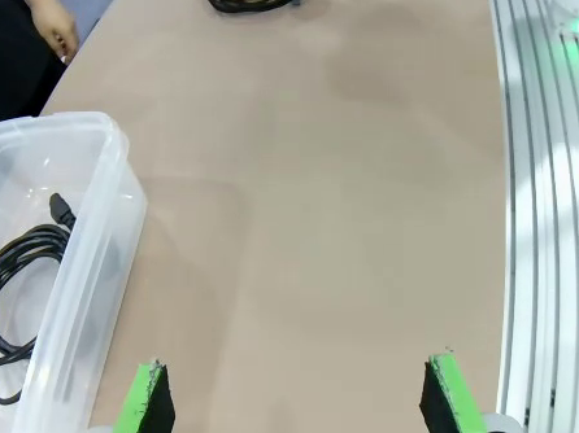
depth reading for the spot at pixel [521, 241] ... 542 millimetres
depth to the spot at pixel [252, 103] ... 526 millimetres
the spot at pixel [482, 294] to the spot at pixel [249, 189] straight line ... 242 millimetres
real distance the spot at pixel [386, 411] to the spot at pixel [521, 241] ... 319 millimetres
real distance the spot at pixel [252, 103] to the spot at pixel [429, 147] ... 203 millimetres
